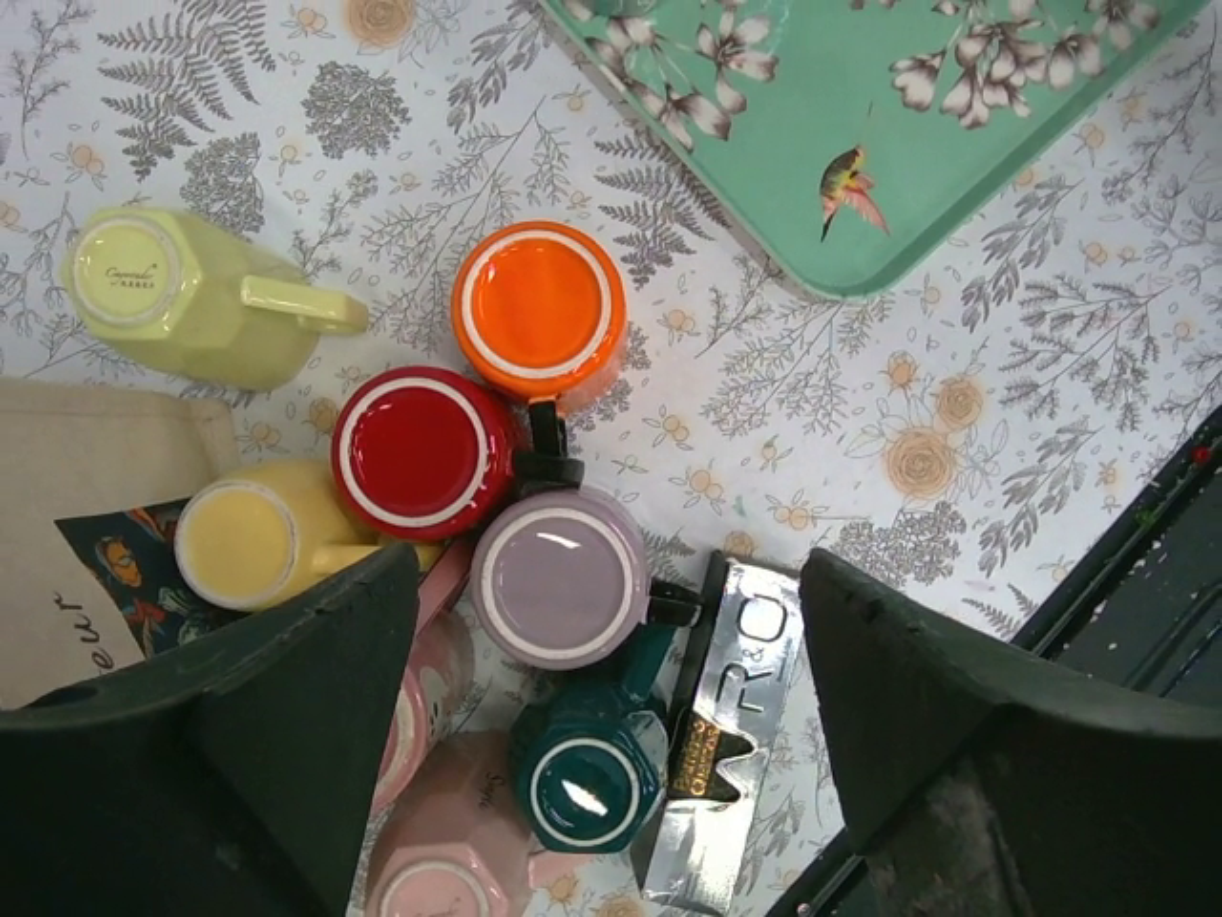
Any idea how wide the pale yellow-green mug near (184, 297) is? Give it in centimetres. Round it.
7 cm
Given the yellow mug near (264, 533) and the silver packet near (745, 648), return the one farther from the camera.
the silver packet
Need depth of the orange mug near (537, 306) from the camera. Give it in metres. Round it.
0.35 m
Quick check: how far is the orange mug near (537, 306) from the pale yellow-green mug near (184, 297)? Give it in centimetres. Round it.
15 cm
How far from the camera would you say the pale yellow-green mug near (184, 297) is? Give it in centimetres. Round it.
32 cm
